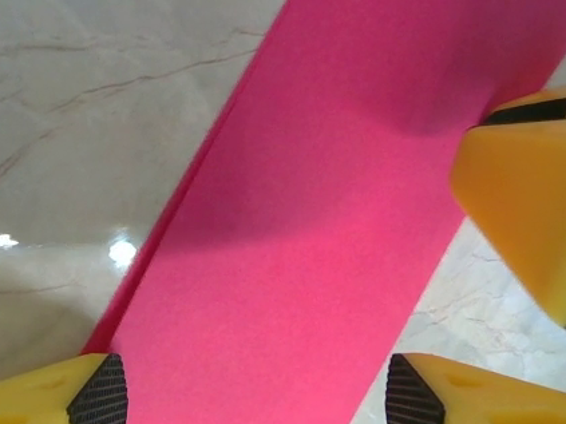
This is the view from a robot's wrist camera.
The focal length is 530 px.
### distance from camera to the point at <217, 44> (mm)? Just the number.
81

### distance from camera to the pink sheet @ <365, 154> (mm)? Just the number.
117

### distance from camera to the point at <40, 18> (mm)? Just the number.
63

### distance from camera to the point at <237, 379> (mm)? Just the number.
123

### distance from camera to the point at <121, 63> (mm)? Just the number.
73

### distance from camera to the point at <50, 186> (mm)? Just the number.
74

